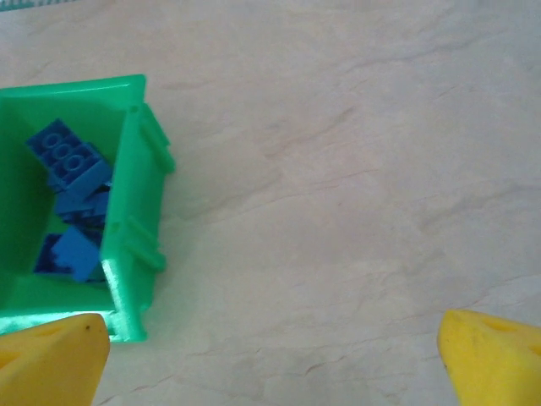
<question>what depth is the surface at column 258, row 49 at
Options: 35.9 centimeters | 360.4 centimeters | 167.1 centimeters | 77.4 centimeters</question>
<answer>35.9 centimeters</answer>
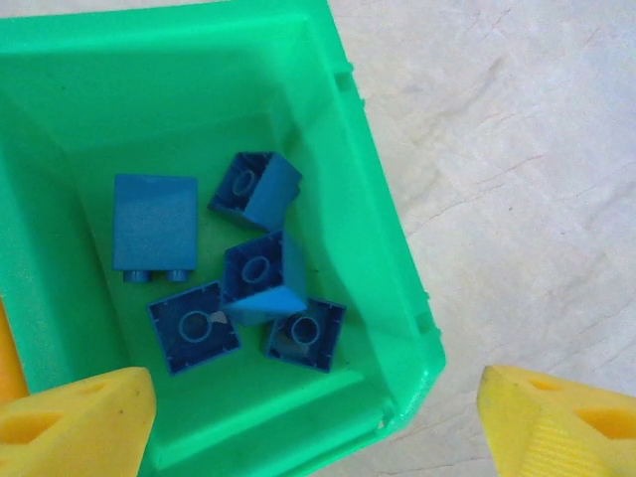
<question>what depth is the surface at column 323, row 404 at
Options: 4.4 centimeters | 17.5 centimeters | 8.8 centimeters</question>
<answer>17.5 centimeters</answer>
